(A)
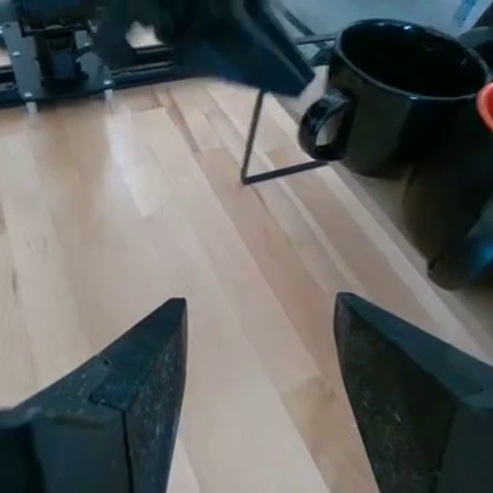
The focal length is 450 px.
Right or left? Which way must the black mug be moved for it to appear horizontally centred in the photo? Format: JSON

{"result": "left"}

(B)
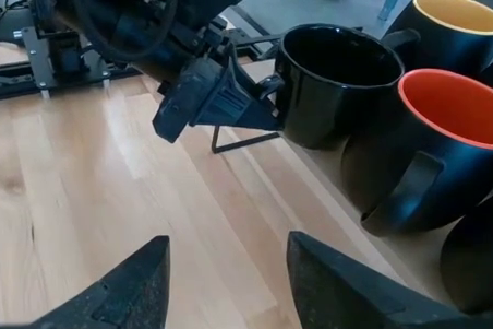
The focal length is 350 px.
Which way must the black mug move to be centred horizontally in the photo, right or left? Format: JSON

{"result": "left"}

